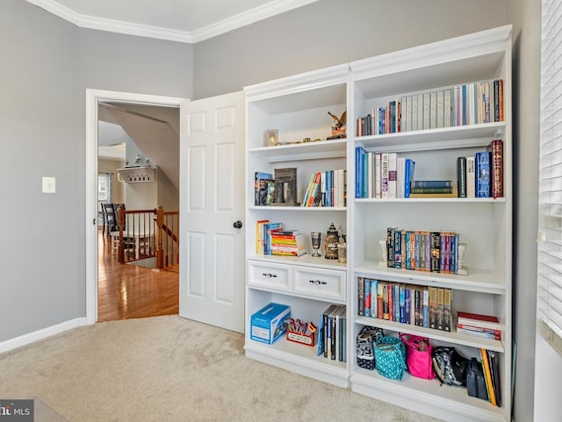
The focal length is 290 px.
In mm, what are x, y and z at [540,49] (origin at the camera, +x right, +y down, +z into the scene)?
(964, -597, 1080)

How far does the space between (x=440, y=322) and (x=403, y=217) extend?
638 mm

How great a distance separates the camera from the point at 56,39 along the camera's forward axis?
2371mm

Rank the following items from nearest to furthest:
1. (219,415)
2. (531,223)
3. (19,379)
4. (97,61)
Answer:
(531,223)
(219,415)
(19,379)
(97,61)

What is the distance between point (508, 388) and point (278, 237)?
1.44 m

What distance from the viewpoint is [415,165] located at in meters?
1.83

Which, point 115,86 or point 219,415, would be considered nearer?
point 219,415

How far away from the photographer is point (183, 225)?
268 cm

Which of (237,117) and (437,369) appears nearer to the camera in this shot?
(437,369)

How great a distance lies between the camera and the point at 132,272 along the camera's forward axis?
4.49 m

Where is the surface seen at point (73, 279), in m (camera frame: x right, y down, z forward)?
(-1.78, 0.59, 2.51)

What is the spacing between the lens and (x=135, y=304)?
122 inches

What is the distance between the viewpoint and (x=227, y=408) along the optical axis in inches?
59.6

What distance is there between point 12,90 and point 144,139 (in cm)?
346

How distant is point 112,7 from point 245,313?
2.70 m

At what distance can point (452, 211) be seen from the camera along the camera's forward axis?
1739mm

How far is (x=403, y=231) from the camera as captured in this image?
5.53 feet

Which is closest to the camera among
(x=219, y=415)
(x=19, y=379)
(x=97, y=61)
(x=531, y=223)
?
(x=531, y=223)

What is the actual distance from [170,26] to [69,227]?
6.52 feet

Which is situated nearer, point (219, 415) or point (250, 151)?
point (219, 415)

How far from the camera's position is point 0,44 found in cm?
206

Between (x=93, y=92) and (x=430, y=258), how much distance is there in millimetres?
2924

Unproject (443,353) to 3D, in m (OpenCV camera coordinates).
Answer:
(0.92, 0.80, 1.65)
